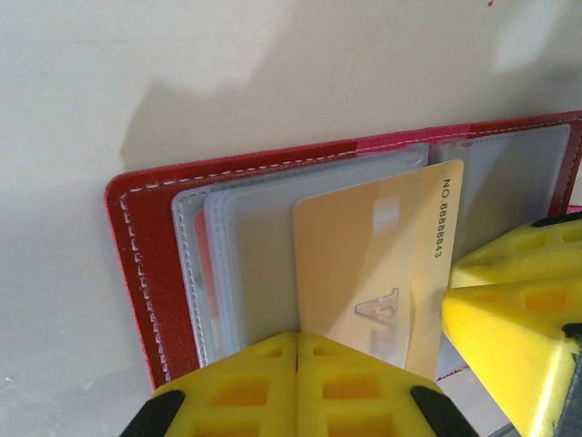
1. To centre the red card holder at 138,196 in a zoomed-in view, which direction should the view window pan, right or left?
left
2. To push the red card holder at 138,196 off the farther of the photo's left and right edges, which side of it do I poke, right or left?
left
